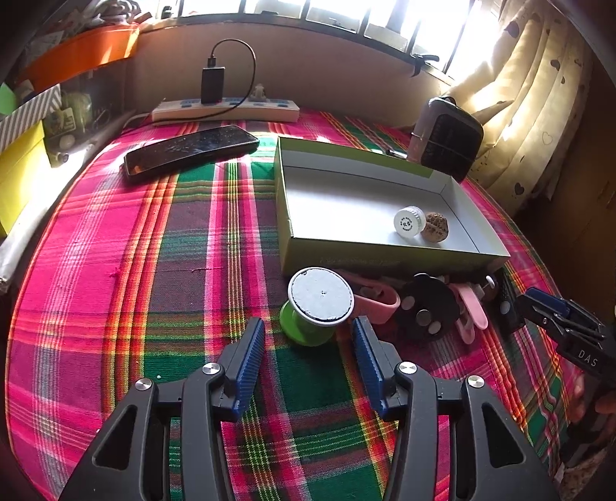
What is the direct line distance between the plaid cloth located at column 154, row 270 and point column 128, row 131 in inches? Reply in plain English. distance from the plaid cloth located at column 154, row 270 to point column 128, row 131 is roughly 12.5 inches
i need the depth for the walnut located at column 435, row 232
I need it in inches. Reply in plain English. From the lens, the walnut located at column 435, row 232 is about 7.9 inches away.
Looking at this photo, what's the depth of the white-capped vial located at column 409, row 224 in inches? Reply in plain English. The white-capped vial located at column 409, row 224 has a depth from the camera of 7.9 inches.
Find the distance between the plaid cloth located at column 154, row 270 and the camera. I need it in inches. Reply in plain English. Seen from the camera, the plaid cloth located at column 154, row 270 lies at a depth of 5.3 inches.
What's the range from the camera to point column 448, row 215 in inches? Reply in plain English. The estimated depth of point column 448, row 215 from the camera is 10.5 inches.
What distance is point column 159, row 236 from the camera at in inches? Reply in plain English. From where the picture was taken, point column 159, row 236 is about 6.1 inches away.
